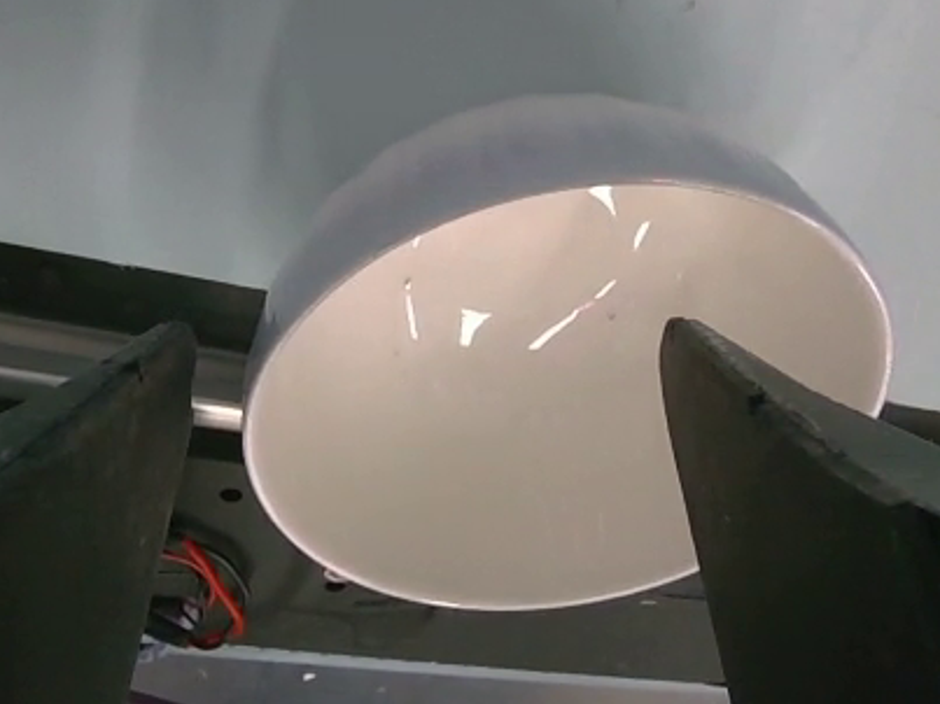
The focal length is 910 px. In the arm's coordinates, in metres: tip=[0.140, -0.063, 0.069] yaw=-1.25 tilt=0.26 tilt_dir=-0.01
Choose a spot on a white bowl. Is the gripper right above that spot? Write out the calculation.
White bowl: pixel (458, 432)
Going straight down, the gripper lands at: (404, 150)
Offset right in the image ≈ 0.009 m
Offset up in the image ≈ -0.059 m
Image right, in the arm's axes = (cos(yaw), sin(yaw)) = (cos(-1.25), sin(-1.25)) = (0.315, -0.949)
Image up, in the arm's axes = (-sin(yaw), cos(yaw)) = (0.949, 0.315)
Move = offset right × image right + offset up × image up = 0.009 × (0.315, -0.949) + (-0.059) × (0.949, 0.315) = (-0.053, -0.027) m
Goal = tip + move = (0.140, -0.063) + (-0.053, -0.027) = (0.087, -0.090) m
Distance to move = √((-0.053)² + (-0.027)²) = 0.059 m
Lined up (within 0.02 m)? 0.059 ≥ 0.02, so no
